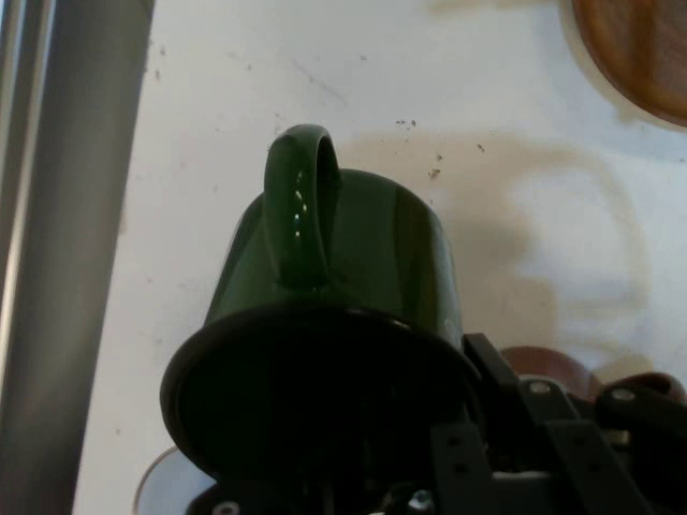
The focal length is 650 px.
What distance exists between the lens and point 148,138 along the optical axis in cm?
42.2

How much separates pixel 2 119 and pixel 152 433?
0.23 meters

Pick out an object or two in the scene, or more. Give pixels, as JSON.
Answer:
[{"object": "green mug", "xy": [334, 291]}]

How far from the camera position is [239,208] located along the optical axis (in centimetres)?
40.9

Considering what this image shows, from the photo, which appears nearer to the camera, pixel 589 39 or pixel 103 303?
pixel 589 39

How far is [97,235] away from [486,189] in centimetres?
26.1

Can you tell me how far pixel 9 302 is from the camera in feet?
1.46

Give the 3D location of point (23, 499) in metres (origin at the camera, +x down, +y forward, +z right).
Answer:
(0.183, 0.492, -0.241)

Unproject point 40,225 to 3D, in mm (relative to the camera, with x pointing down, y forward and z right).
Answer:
(-21, 441, -205)

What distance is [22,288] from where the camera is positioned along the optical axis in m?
0.45

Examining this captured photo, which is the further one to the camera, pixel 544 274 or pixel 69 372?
pixel 69 372

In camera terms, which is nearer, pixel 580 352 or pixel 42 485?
pixel 580 352

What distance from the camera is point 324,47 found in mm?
380

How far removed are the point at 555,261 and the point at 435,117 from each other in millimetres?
104

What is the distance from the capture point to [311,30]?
38.1 centimetres

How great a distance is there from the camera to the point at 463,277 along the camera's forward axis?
37.2 centimetres

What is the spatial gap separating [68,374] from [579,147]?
0.37 metres

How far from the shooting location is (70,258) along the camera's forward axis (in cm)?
44.8
